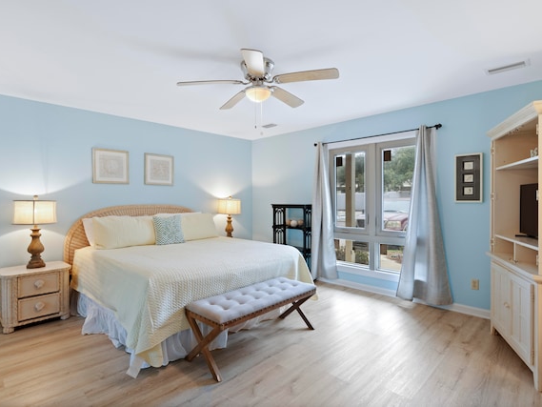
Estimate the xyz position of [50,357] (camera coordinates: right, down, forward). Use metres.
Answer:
(-1.78, 1.24, 2.32)

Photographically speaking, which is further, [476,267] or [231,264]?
[476,267]

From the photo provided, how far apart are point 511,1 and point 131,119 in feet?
13.1

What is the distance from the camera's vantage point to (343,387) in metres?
2.02

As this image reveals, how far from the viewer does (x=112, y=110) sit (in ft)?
11.9

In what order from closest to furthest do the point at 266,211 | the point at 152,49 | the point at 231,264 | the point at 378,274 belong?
the point at 152,49 → the point at 231,264 → the point at 378,274 → the point at 266,211

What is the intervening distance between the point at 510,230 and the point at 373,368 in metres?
1.82

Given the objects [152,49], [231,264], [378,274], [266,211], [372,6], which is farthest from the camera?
[266,211]

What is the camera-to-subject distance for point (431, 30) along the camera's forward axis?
2032 millimetres

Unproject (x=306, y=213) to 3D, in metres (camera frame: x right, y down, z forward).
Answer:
(0.54, 0.15, 4.65)

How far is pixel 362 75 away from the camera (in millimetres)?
2725

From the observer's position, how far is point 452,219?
3.42 m

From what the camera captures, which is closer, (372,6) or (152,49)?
(372,6)

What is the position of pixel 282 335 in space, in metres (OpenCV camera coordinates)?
(0.10, 1.24, 2.78)

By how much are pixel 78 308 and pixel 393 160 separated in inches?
166

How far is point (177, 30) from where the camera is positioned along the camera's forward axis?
195 centimetres

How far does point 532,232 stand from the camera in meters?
2.44

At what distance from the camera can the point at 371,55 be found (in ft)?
7.72

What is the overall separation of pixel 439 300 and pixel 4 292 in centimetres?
447

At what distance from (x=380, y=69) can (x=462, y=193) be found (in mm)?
1730

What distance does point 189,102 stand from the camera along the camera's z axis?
11.1 ft

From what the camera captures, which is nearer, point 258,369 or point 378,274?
point 258,369

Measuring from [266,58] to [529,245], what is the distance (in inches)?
95.0
